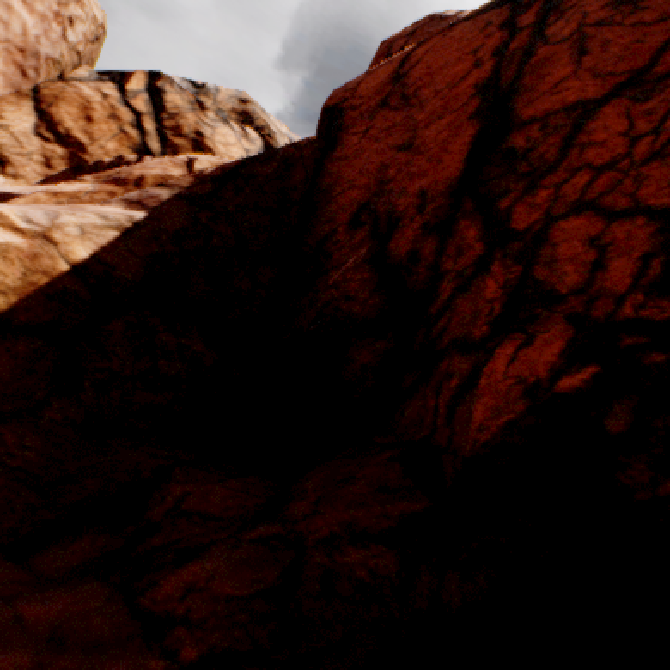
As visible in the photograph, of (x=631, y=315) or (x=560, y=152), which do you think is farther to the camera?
(x=560, y=152)

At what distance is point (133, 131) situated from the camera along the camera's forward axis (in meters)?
33.0

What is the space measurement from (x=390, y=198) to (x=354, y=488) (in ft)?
20.3

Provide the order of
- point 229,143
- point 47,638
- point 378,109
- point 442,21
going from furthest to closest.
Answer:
point 229,143 → point 442,21 → point 378,109 → point 47,638

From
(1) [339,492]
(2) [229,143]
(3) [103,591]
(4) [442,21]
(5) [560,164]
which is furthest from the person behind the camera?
(2) [229,143]

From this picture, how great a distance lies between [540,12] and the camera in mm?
10904

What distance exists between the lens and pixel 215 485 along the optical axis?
6.99 meters

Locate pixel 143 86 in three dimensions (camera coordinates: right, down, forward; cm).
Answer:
(-1297, -1668, 3550)

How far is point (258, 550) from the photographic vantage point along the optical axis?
18.2ft

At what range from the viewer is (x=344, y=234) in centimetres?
1106

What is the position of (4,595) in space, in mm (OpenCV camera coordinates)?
(-2974, 2327, 4691)

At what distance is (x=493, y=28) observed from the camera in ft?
38.0

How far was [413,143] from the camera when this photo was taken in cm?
1111

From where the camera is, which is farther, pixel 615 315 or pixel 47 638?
pixel 615 315

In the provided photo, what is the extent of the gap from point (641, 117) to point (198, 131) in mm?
31660

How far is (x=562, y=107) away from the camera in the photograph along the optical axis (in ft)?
29.3

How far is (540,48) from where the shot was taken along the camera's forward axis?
10.1 meters

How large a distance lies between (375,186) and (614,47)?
4.45 meters

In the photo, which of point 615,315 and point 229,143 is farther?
point 229,143

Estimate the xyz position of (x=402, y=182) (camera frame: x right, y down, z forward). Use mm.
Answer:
(1245, -2935, 10698)

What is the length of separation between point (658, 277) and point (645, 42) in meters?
4.65

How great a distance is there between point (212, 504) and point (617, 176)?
6834 millimetres

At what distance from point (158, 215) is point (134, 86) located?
30.5 metres
